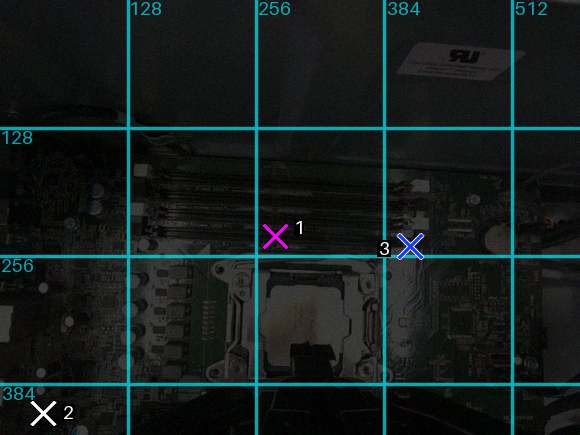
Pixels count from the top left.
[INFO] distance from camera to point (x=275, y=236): 204 millimetres
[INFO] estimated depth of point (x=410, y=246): 204 millimetres
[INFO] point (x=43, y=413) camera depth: 177 millimetres
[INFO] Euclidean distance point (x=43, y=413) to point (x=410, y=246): 210 millimetres
